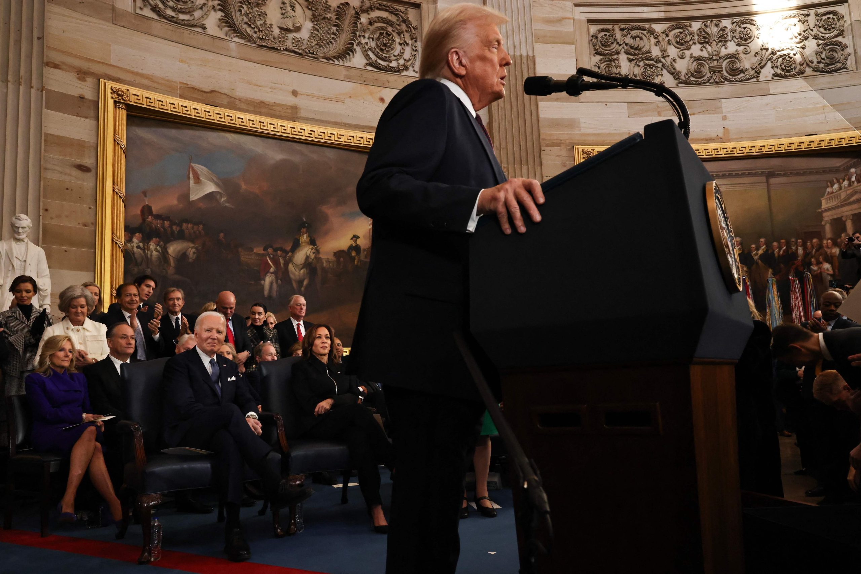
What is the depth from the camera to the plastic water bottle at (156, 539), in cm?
364.3
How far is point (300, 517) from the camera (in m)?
4.270
